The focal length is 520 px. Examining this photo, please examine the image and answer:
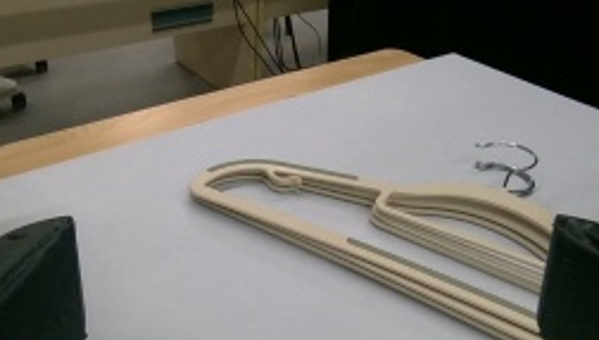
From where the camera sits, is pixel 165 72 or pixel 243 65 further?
pixel 165 72

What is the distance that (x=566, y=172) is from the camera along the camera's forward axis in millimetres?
486

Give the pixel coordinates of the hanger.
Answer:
[324, 224]

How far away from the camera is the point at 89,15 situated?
1.420 meters

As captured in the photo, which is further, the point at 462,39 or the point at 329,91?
the point at 462,39

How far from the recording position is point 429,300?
12.85 inches

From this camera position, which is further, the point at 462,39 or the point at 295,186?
the point at 462,39

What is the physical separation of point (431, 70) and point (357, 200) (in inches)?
12.85

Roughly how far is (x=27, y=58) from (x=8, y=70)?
31.46 inches

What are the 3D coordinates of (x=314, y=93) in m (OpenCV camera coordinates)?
(0.016, -0.084, 0.592)

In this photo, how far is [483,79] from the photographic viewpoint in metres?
0.665

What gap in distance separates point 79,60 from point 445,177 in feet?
6.867

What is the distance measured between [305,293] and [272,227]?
0.209ft

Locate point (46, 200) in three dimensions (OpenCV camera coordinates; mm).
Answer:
(-198, 24, 387)

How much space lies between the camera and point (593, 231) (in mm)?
87

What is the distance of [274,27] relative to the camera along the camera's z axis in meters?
1.933

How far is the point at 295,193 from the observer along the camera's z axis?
0.423m

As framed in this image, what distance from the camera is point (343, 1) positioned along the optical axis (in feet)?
5.095
